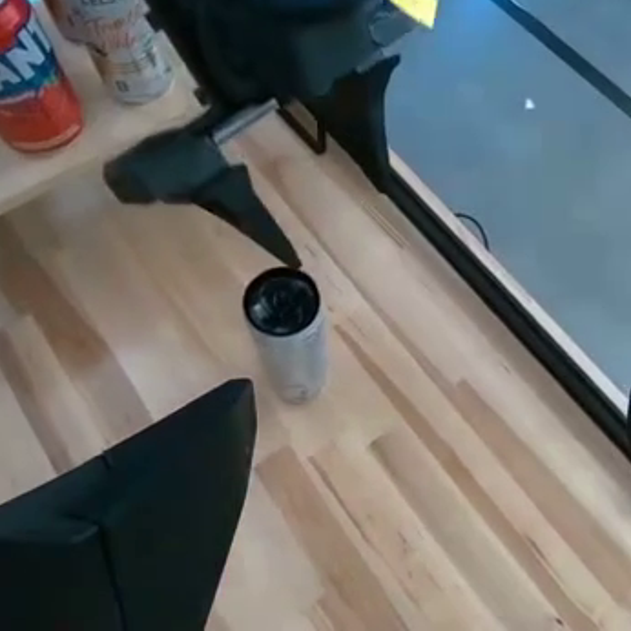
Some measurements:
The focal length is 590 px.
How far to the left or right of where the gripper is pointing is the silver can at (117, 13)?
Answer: left: 21.5 centimeters
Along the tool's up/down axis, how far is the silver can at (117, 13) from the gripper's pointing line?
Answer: up: 10.2 centimeters
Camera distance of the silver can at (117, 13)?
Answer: 42.0 centimeters
